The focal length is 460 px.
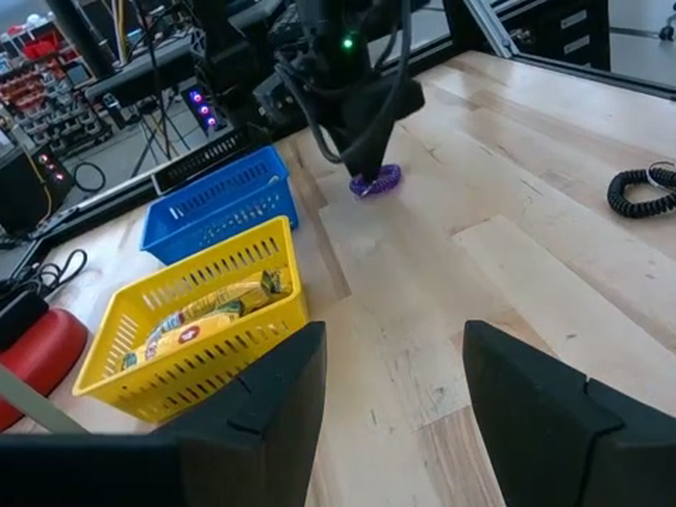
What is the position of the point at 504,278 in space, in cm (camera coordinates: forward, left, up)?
(29.4, -10.9, -1.6)

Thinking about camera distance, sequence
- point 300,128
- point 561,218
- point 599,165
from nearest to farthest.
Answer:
point 561,218 → point 599,165 → point 300,128

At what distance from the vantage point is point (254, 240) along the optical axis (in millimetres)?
364

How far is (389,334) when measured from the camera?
29.6 centimetres

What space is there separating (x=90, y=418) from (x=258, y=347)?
0.165 m

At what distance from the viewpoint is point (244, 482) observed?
5.1 cm

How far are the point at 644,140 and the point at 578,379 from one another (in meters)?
0.361

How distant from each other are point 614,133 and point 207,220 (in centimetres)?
36.2

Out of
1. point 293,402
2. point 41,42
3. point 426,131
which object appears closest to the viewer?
point 293,402

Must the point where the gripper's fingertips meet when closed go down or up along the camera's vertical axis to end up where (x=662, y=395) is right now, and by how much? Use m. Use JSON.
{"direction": "down", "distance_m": 0.044}

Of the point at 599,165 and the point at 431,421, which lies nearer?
the point at 431,421

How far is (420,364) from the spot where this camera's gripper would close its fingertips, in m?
0.168

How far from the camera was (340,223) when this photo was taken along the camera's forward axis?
0.436m

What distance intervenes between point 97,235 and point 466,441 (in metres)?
0.640

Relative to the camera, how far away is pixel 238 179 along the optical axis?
51.9 centimetres

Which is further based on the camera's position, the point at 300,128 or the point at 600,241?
the point at 300,128

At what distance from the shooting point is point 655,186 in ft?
0.983

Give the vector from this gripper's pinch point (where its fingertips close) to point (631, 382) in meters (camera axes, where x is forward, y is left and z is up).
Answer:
(0.099, -0.125, -0.041)

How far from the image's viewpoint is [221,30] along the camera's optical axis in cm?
60.7

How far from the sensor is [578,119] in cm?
41.5

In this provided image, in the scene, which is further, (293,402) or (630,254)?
(630,254)

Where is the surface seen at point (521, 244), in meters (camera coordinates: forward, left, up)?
(0.313, -0.128, 0.006)

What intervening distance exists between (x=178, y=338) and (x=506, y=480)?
25.4 cm

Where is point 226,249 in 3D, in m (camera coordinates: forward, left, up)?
(0.365, 0.088, 0.003)

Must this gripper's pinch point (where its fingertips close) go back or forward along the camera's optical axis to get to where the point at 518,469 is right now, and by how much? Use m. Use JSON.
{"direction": "back", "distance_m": 0.031}

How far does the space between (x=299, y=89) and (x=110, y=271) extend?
34.2 centimetres

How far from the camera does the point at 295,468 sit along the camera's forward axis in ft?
0.243
